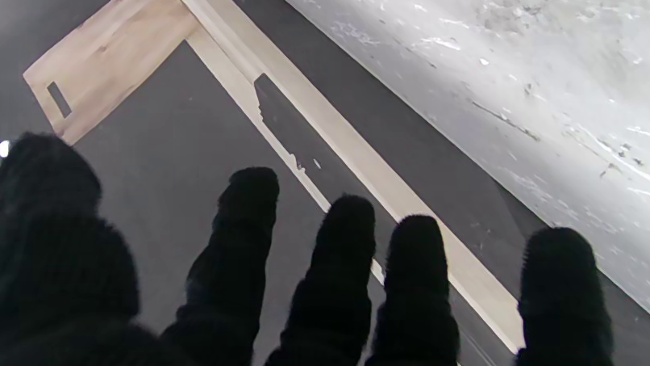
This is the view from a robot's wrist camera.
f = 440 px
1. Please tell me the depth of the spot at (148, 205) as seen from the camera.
The depth is 589 millimeters.
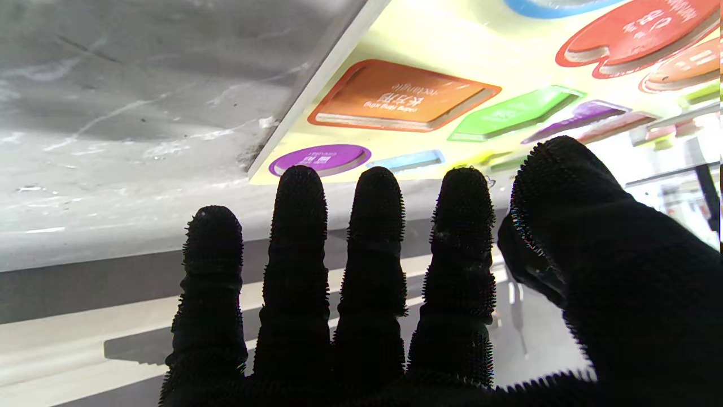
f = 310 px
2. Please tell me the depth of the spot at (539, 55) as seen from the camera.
The depth is 90 millimeters.
